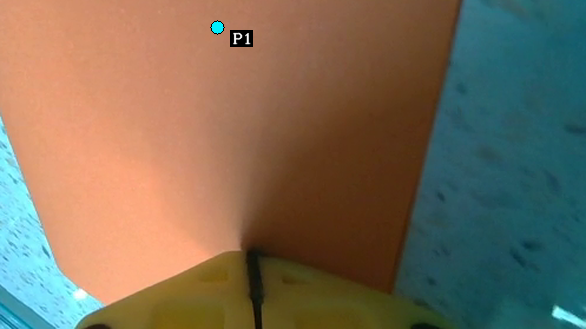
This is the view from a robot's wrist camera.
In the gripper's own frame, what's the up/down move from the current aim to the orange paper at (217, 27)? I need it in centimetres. Up 5.2 centimetres.
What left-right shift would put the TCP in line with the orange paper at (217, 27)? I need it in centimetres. Left 0.7 centimetres.
